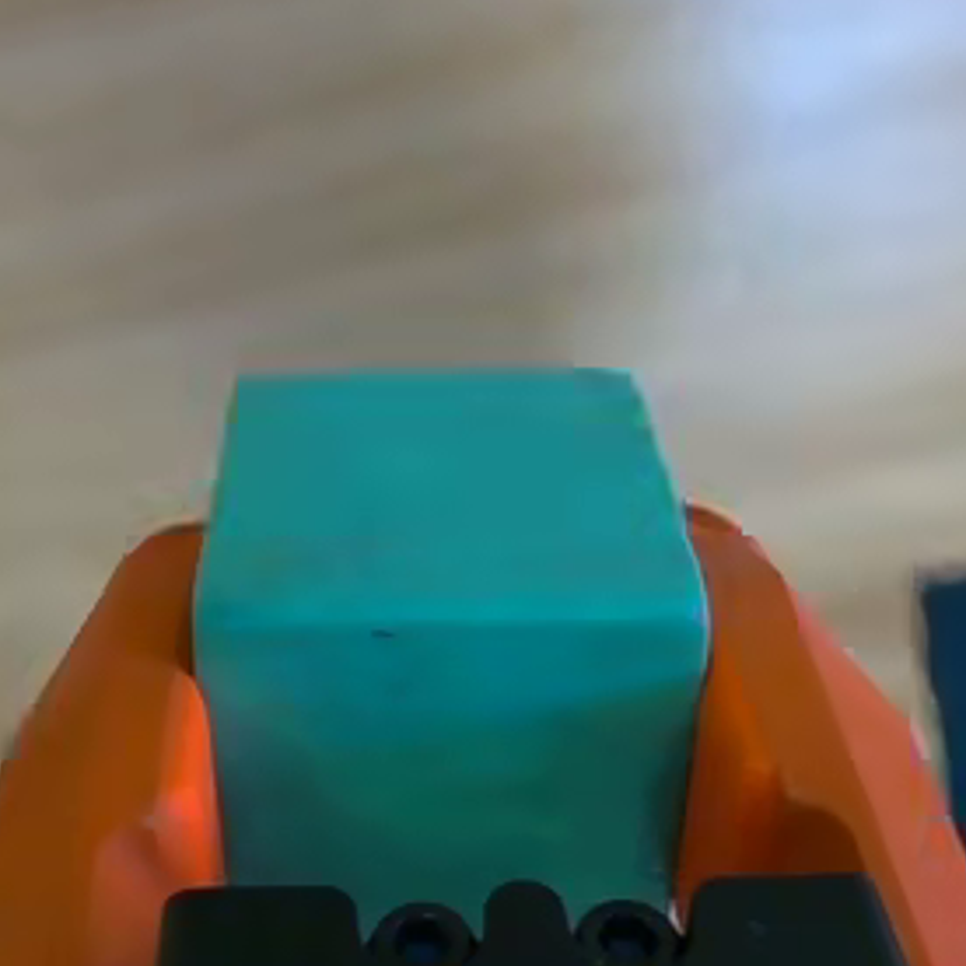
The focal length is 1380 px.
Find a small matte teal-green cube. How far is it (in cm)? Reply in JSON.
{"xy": [439, 603], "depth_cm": 10.6}
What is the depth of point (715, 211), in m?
0.160
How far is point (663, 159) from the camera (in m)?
0.157
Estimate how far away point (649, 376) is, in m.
0.172
